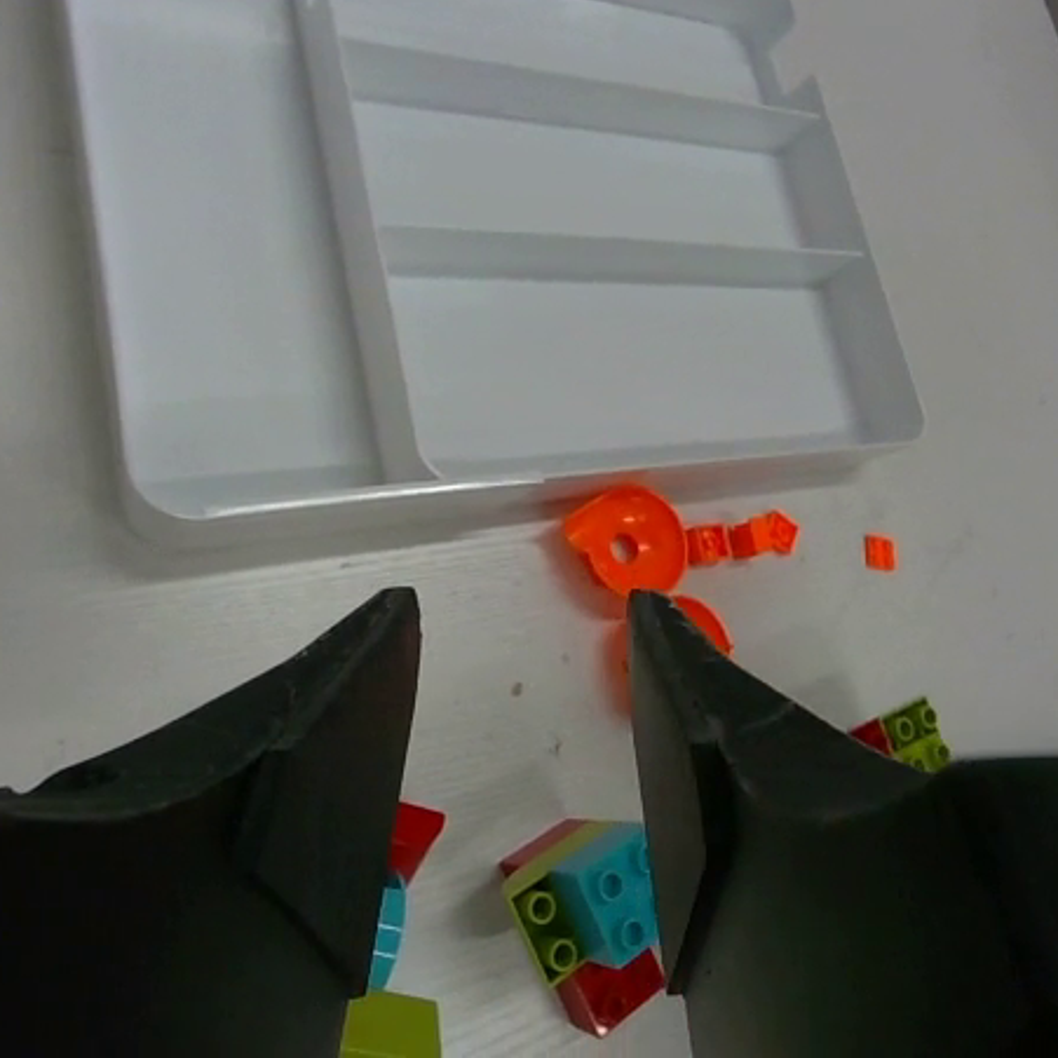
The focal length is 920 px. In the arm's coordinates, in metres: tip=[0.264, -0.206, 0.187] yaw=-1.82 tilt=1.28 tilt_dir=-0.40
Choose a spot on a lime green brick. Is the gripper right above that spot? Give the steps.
Lime green brick: at (390, 1023)
Going straight down, the gripper lands at: (302, 730)
Offset right in the picture ≈ 0.018 m
Offset up in the picture ≈ -0.080 m
Picture right, in the arm's axes = (cos(yaw), sin(yaw)) = (cos(-1.82), sin(-1.82)) = (-0.247, -0.969)
Picture up, in the arm's axes = (-sin(yaw), cos(yaw)) = (0.969, -0.247)
Move = offset right · picture right + offset up · picture up = 0.018 · (-0.247, -0.969) + (-0.080) · (0.969, -0.247) = (-0.082, 0.002) m
Goal = tip + move = (0.264, -0.206) + (-0.082, 0.002) = (0.182, -0.204) m
Length of the move = √((-0.082)² + 0.002²) = 0.082 m
Lined up (within 0.02 m)? 0.082 ≥ 0.02, so no
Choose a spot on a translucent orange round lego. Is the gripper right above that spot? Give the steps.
Translucent orange round lego: at (625, 531)
Going straight down, the gripper lands at: (302, 730)
Offset right in the picture ≈ 0.118 m
Offset up in the picture ≈ 0.084 m
Picture right, in the arm's axes = (cos(yaw), sin(yaw)) = (cos(-1.82), sin(-1.82)) = (-0.247, -0.969)
Picture up, in the arm's axes = (-sin(yaw), cos(yaw)) = (0.969, -0.247)
Move = offset right · picture right + offset up · picture up = 0.118 · (-0.247, -0.969) + 0.084 · (0.969, -0.247) = (0.052, -0.135) m
Goal = tip + move = (0.264, -0.206) + (0.052, -0.135) = (0.316, -0.341) m
Length of the move = √(0.052² + (-0.135)²) = 0.145 m
Lined up (within 0.02 m)? 0.145 ≥ 0.02, so no
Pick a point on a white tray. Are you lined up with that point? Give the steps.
White tray: at (582, 235)
Going straight down, the gripper lands at: (302, 730)
Offset right in the picture ≈ 0.087 m
Offset up in the picture ≈ 0.201 m
Picture right, in the arm's axes = (cos(yaw), sin(yaw)) = (cos(-1.82), sin(-1.82)) = (-0.247, -0.969)
Picture up, in the arm's axes = (-sin(yaw), cos(yaw)) = (0.969, -0.247)
Move = offset right · picture right + offset up · picture up = 0.087 · (-0.247, -0.969) + 0.201 · (0.969, -0.247) = (0.173, -0.134) m
Goal = tip + move = (0.264, -0.206) + (0.173, -0.134) = (0.437, -0.340) m
Length of the move = √(0.173² + (-0.134)²) = 0.219 m
Lined up (within 0.02 m)? 0.219 ≥ 0.02, so no
